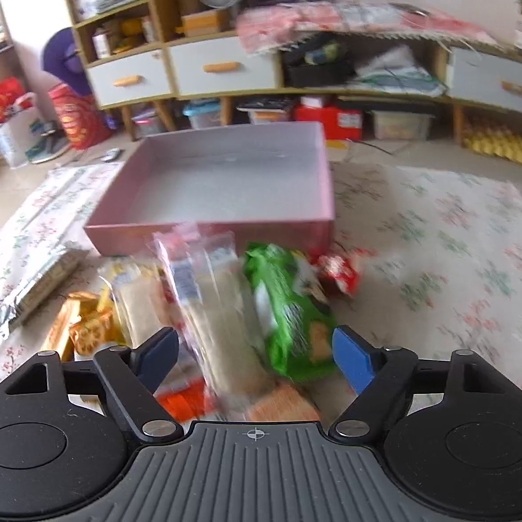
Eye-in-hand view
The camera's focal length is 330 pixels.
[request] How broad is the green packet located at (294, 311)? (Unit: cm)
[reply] 5.0 cm
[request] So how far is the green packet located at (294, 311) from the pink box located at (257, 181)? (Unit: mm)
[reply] 227 mm
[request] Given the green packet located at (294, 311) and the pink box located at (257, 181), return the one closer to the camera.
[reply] the green packet
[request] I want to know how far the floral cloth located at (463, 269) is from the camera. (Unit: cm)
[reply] 27.1 cm
